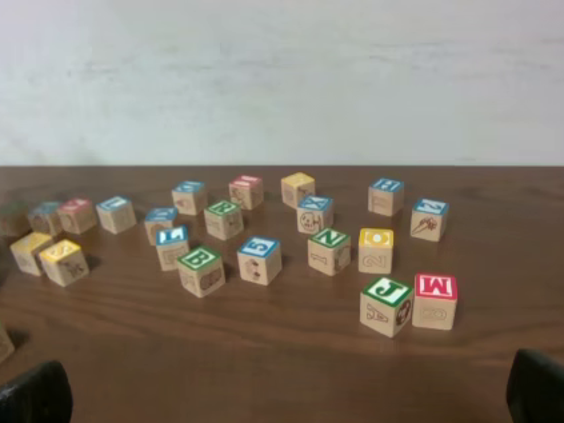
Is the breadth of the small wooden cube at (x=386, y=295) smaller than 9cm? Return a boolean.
True
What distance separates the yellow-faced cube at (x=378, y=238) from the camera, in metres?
0.39m.
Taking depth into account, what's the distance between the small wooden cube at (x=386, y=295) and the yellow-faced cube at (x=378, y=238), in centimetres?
8cm.
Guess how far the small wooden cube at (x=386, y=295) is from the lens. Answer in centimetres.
32cm.
